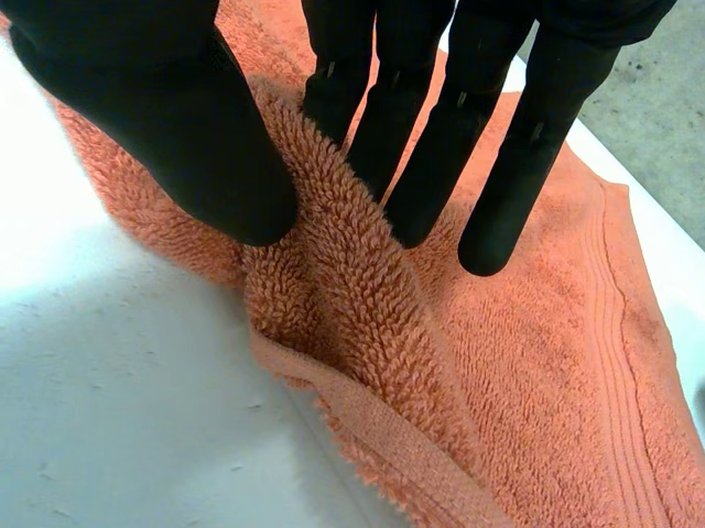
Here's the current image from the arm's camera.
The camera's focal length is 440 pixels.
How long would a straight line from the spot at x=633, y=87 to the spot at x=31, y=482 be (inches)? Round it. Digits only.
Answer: 24
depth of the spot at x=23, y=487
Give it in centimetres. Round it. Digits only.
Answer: 8
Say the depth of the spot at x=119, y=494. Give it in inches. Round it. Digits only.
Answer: 4
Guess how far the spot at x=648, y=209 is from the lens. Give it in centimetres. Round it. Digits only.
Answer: 46
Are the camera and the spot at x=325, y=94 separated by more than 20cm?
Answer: Nope
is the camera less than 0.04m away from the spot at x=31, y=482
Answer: Nope
